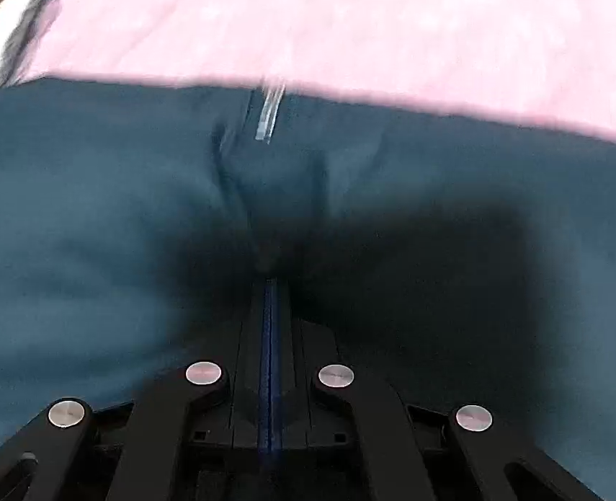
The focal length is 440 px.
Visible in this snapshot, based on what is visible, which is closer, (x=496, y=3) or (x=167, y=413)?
(x=167, y=413)

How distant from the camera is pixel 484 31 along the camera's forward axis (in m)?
0.17

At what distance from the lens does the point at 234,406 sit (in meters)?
0.08

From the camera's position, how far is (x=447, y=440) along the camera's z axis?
75mm

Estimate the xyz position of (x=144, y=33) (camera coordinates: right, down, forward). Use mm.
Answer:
(-86, -112, 203)

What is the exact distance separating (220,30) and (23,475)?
20.0 centimetres

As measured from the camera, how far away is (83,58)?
206mm

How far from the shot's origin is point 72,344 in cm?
13.3

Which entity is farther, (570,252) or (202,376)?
(570,252)

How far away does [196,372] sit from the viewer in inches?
3.29

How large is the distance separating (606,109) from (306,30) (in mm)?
141

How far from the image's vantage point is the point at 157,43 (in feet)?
0.65

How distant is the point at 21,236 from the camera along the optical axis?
140 mm

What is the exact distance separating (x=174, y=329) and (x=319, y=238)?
0.178ft

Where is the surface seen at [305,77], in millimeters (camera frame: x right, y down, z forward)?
(0, -73, 178)

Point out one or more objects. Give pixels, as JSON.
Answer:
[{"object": "zipper", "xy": [267, 114]}]

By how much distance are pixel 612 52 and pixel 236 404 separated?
0.21 meters

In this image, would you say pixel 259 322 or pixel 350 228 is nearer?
pixel 259 322
